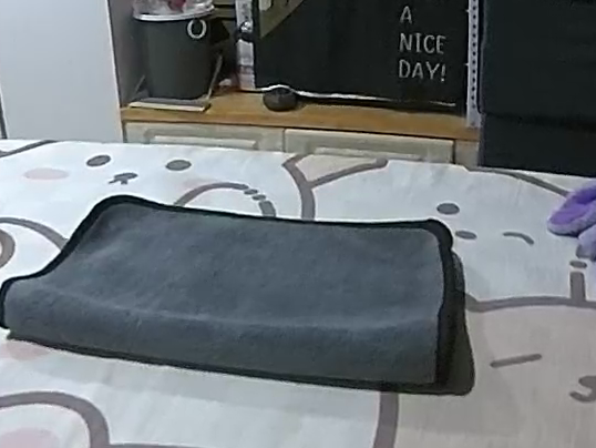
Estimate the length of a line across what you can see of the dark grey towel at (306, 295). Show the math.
Physical span ≈ 30.5 cm
Edge pixels: (35, 274), (460, 308)
Span in pixels = √((460 - 35)² + (308 - 274)²) = 426 px
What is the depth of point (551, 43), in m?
1.174
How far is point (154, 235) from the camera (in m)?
0.647
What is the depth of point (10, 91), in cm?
255.2
